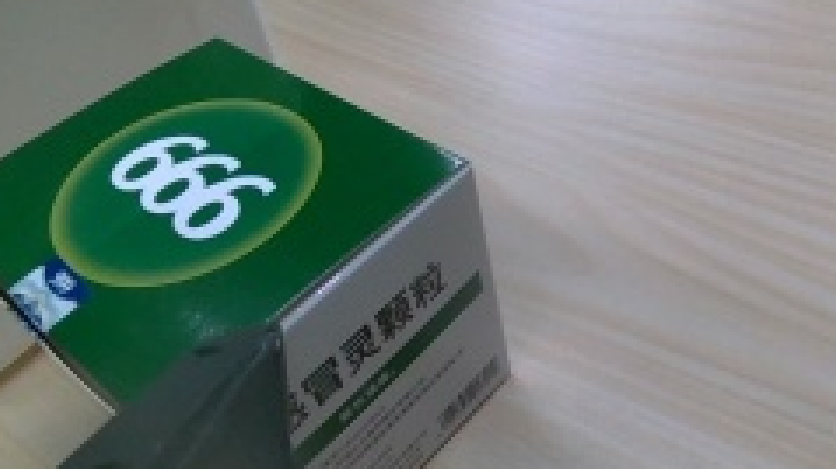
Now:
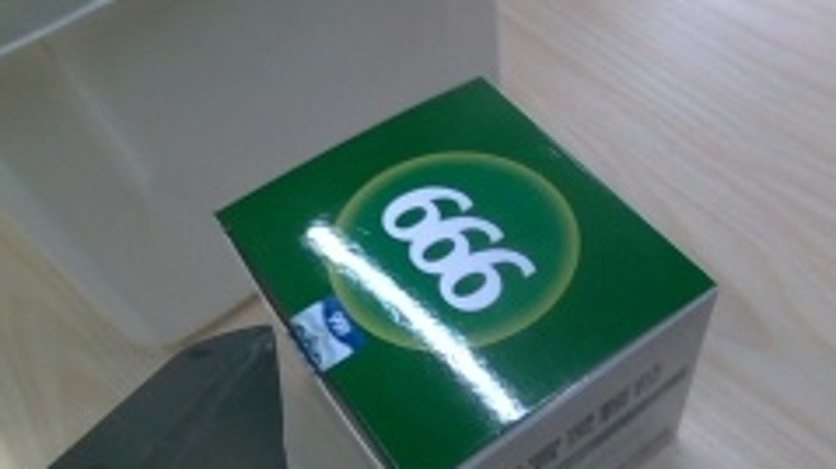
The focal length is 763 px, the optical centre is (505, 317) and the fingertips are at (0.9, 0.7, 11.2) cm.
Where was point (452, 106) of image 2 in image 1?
[185, 66]
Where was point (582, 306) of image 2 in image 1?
[328, 209]
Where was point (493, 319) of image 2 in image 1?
[231, 241]
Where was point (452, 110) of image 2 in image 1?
[185, 69]
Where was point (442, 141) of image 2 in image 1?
[174, 97]
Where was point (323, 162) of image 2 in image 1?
[44, 141]
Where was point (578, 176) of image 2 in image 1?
[320, 97]
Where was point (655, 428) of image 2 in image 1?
[475, 360]
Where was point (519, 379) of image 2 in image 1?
[262, 290]
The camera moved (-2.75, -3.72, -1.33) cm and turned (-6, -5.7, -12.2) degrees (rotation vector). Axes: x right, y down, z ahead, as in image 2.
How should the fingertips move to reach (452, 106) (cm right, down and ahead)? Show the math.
Same point in image 1: (185, 66)
Lens distortion: small
With the camera's turn undone = (185, 66) rotated by (6, 5.7, 12.2) degrees = (327, -71)
Disparity in y = -71 − 106 = -177 px
Pixels from centre = -71 − 317 = -388 px
Depth = (focal length × move down − pixels from centre × move ahead) / disparity = (763 × (-3.72) − (-388) × (-1.33)) / (-177) = (-2838.36 − 516.04) / (-177) = -3354.4 / (-177) = 19.0 cm
Right of the camera = (x − centre x) × depth / focal length = (452 − 505) × 19.0 / 763 = -1.3 cm
Down from the camera = (y − centre y) × depth / focal length = (106 − 317) × 19.0 / 763 = -5.3 cm
Offset = (right, down, depth) − fingertips = (-1.3, -5.3, 19.0) − (0.9, 0.7, 11.2) = (-2.2, -6.0, 7.8) cm
Would closing now pinch that exact spot? no
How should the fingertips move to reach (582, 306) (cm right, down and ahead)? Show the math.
Same point in image 1: (328, 209)
Lens distortion: small
With the camera's turn undone = (328, 209) rotated by (6, 5.7, 12.2) degrees = (438, 101)
Disparity in y = 101 − 306 = -205 px
Pixels from centre = 101 − 317 = -216 px
Depth = (focal length × move down − pixels from centre × move ahead) / disparity = (763 × (-3.72) − (-216) × (-1.33)) / (-205) = (-2838.36 − 287.28) / (-205) = -3125.64 / (-205) = 15.2 cm
Right of the camera = (x − centre x) × depth / focal length = (582 − 505) × 15.2 / 763 = 1.5 cm
Down from the camera = (y − centre y) × depth / focal length = (306 − 317) × 15.2 / 763 = -0.2 cm
Offset = (right, down, depth) − fingertips = (1.5, -0.2, 15.2) − (0.9, 0.7, 11.2) = (0.6, -0.9, 4.0) cm
Would closing now pinch that exact spot? no
